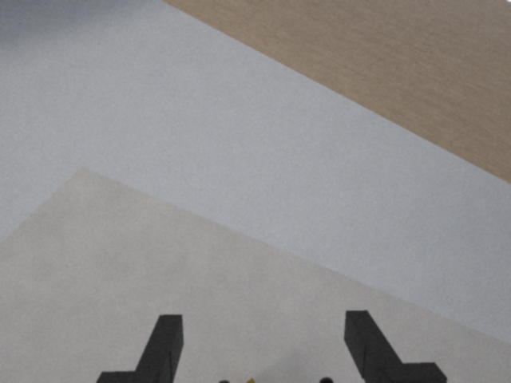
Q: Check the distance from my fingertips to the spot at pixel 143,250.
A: Around 0.190 m.
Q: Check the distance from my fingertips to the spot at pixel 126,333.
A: Around 0.163 m.
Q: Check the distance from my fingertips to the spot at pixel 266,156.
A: Around 0.272 m.
